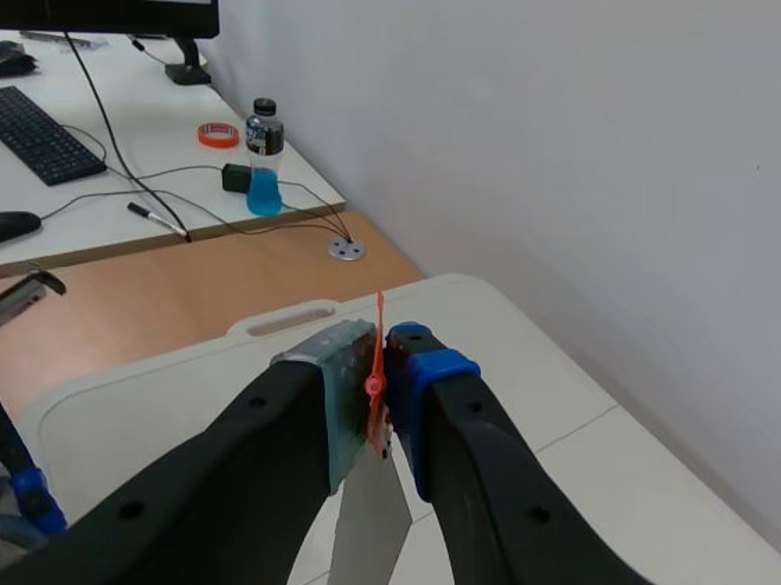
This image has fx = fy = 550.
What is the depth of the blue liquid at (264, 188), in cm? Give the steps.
Actual span ≈ 8.9 cm
Edges: (264, 168), (264, 214)
Span in pixels = 214 - 168 = 46 px
Depth = focal length × actual span / span in pixels = 550 × 8.9 / 46 = 106.4 cm
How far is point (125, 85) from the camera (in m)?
1.358
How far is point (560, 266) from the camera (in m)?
0.799
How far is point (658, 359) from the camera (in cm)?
72.0
